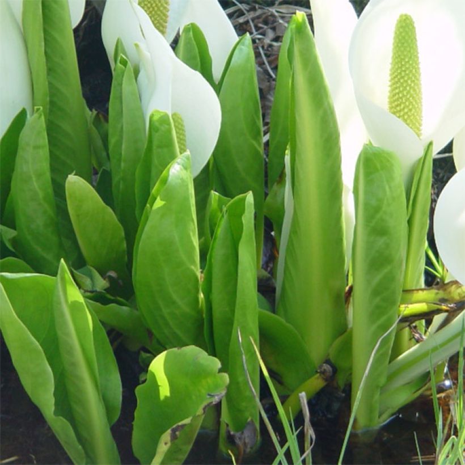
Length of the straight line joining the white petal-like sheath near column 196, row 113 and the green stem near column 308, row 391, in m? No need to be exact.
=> About 0.19 meters, straight-line.
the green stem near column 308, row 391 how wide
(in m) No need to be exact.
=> Approximately 0.01 meters.
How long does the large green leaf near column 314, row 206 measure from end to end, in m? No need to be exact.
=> Estimated 0.20 meters.
